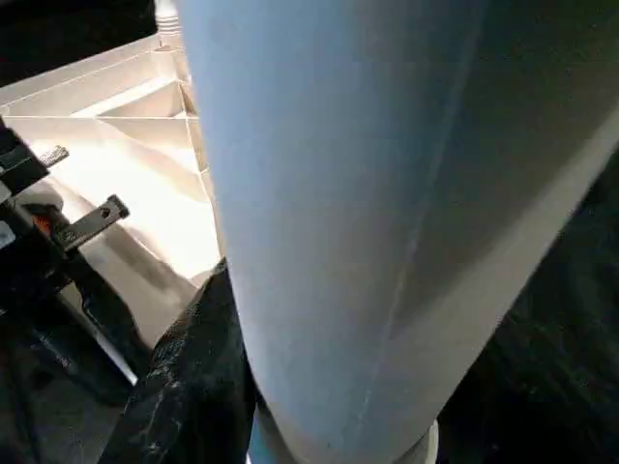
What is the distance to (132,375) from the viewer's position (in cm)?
22.1

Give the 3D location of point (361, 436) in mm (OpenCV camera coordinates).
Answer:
(11, 40, 74)

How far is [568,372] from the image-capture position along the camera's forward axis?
0.216ft

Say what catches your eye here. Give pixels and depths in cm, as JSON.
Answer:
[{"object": "leg", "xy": [388, 213], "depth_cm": 4.4}]

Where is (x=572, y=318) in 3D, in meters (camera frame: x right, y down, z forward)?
(0.158, 0.051, 0.225)

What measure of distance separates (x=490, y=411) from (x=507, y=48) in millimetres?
64

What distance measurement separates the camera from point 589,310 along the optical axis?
0.748ft

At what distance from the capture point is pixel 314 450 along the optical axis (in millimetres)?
79

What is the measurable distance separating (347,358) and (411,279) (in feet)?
0.060

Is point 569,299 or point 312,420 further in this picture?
point 569,299

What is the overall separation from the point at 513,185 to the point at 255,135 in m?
0.030

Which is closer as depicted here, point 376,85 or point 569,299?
point 376,85

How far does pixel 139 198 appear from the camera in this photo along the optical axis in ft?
1.014

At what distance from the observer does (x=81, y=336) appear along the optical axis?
0.239m

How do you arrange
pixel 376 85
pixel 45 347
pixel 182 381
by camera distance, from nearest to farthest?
pixel 376 85, pixel 182 381, pixel 45 347

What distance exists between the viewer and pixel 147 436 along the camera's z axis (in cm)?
5.6

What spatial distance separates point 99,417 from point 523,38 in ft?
0.791

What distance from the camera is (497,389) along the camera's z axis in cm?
6.9
